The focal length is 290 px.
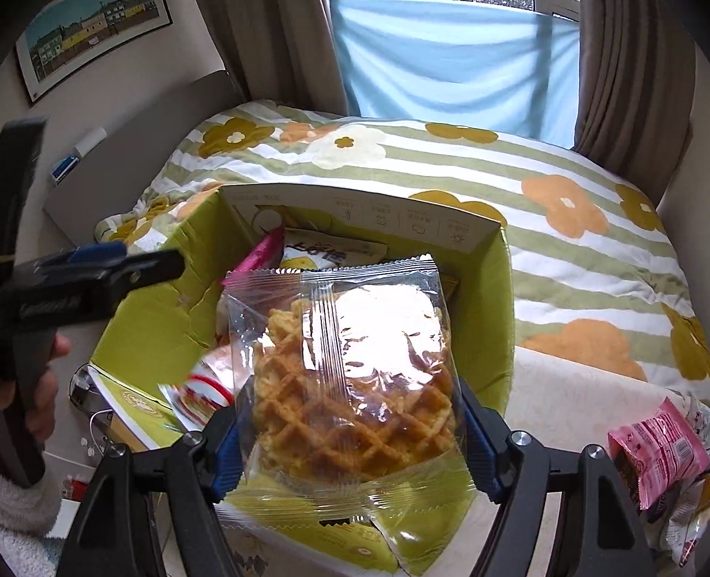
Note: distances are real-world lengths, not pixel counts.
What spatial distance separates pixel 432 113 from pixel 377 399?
4.679ft

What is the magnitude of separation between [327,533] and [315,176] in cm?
85.8

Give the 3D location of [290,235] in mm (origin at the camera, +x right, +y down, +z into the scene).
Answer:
(-68, -56, 292)

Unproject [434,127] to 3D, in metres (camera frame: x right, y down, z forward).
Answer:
(0.292, -0.595, 0.902)

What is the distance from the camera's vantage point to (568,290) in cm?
48.7

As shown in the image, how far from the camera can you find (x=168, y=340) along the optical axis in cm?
25.8

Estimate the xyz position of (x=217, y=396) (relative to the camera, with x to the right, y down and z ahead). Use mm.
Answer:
(-104, 80, 186)

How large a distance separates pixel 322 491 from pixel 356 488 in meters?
0.010

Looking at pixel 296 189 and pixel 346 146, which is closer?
pixel 296 189

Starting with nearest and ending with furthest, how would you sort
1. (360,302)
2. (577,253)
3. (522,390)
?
(360,302) → (522,390) → (577,253)

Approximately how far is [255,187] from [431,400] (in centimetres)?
28.1

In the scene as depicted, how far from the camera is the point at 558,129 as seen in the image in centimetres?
89.3

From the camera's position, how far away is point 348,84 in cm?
116.3

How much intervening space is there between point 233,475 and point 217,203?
1.008 feet

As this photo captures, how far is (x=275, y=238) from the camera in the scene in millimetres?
288

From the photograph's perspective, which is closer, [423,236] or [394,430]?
[394,430]

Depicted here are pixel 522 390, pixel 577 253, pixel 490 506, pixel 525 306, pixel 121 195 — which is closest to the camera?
pixel 490 506

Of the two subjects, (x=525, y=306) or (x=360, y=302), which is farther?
(x=525, y=306)

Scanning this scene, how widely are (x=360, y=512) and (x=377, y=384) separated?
44 millimetres

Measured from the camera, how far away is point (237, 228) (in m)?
0.333

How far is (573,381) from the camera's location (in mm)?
225

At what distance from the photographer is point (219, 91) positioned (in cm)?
102.7

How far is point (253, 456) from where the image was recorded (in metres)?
0.075
